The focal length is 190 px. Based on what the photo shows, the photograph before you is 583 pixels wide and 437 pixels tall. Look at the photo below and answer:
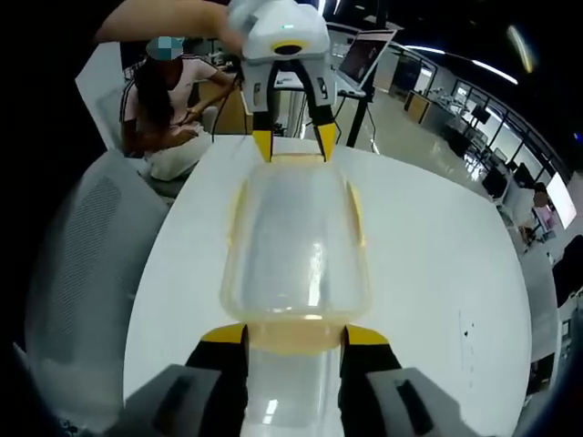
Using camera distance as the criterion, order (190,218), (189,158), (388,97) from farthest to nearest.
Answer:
(388,97)
(189,158)
(190,218)

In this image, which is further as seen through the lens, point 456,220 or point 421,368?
point 456,220

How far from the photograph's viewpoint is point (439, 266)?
0.298m

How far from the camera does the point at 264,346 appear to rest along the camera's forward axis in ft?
0.363

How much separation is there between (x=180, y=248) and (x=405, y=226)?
0.418 m

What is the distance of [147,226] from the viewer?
27.4 cm

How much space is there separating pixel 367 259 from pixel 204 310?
256mm

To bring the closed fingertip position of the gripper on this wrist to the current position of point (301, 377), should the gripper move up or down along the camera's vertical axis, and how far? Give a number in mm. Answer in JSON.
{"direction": "down", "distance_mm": 121}

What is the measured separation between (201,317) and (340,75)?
81.6cm

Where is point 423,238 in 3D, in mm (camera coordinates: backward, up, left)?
(-331, -10, -273)

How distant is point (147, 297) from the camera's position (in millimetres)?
217

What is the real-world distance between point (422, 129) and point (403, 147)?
5.678 ft

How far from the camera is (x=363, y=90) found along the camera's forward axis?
1.344 feet

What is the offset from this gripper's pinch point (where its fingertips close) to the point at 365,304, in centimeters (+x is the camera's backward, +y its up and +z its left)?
(-11.8, -4.4, -9.4)

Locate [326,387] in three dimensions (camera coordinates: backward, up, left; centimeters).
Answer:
(-18.2, -19.3, -4.4)

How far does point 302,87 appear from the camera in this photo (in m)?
0.424

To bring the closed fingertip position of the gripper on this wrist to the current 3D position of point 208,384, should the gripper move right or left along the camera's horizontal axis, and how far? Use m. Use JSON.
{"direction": "left", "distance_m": 0.041}

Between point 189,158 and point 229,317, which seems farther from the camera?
point 189,158

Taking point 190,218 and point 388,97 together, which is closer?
point 190,218

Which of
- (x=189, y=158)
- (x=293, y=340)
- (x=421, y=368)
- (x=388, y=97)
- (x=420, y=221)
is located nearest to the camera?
(x=293, y=340)

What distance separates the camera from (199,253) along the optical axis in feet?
0.884

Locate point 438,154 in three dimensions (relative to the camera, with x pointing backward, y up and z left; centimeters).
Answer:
(-227.3, 132.2, -242.5)

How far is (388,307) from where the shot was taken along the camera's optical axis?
25.0 centimetres

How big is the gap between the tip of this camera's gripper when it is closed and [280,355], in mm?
124

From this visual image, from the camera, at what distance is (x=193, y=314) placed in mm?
218

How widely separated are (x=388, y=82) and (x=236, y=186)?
580.7 centimetres

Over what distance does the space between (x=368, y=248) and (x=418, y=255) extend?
0.114 m
